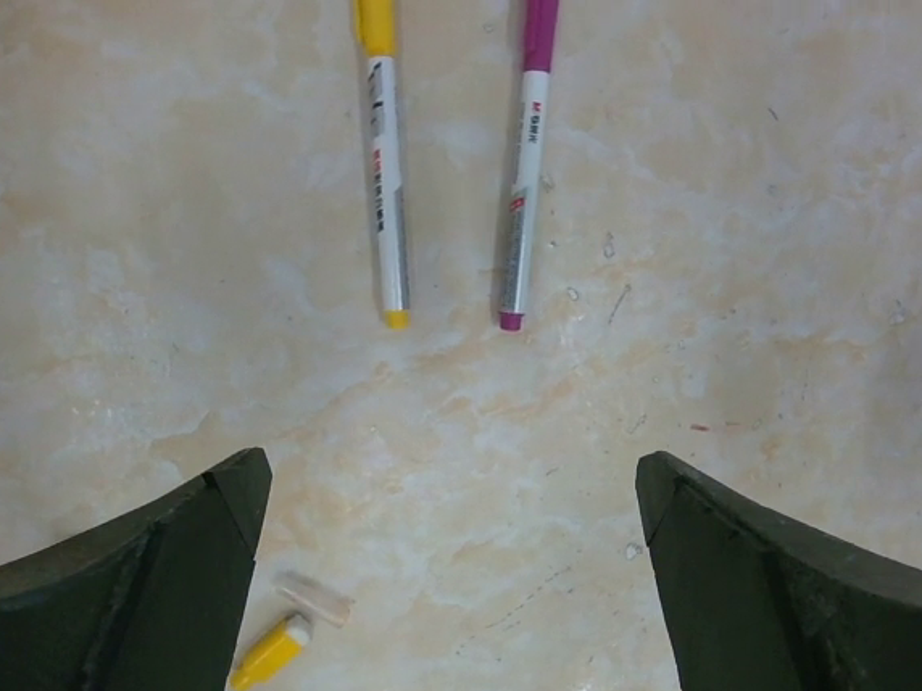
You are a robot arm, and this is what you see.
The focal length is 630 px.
If a person looks straight into the lens, is the purple cap seen at (545, 31) on their right side relative to the yellow cap seen at (287, 640)? no
If the yellow cap seen at (287, 640) is nudged a bit to the right in the camera view, does the horizontal gap between it and the purple cap seen at (545, 31) shrink? yes
